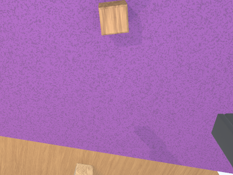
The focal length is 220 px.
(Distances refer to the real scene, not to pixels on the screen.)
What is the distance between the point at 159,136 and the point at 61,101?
134 mm

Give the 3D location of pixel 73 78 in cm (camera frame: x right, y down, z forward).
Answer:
(-4.8, -1.1, 23.7)

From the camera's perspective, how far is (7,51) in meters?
0.215

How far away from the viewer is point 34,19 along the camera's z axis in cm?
20.0

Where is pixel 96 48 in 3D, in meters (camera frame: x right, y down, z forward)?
(-0.021, -0.040, 0.220)

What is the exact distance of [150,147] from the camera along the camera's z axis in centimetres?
30.1

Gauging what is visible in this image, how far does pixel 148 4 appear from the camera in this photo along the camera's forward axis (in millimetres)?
201

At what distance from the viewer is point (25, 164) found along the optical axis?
1605 millimetres

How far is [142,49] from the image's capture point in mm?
225

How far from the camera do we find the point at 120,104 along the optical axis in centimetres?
26.0

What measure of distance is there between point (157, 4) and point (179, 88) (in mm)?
99

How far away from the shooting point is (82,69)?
0.232 metres

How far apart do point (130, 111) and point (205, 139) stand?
0.109 m

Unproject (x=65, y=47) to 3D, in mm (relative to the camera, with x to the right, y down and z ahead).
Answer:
(-53, -41, 217)

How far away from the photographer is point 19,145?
150.0cm
